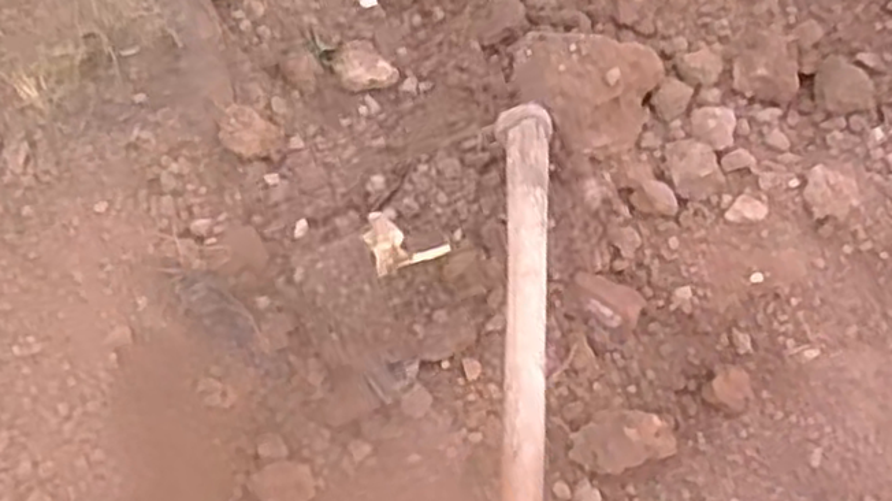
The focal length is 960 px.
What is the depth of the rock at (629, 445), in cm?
120.8
